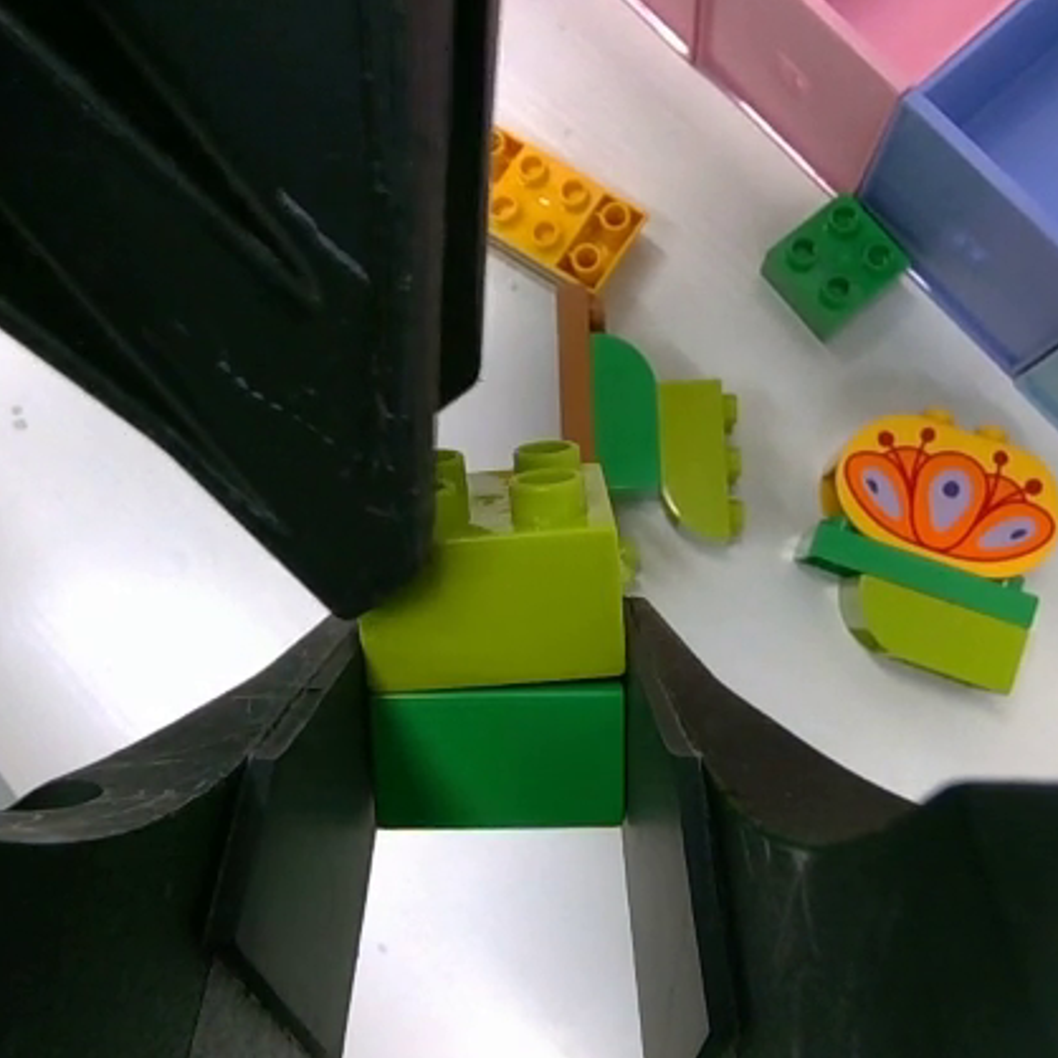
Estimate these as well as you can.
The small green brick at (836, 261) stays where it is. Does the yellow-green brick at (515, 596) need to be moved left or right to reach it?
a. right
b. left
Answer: a.
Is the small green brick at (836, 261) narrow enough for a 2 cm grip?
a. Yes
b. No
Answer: b.
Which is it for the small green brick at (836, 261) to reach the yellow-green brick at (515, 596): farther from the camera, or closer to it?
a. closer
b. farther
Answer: a.
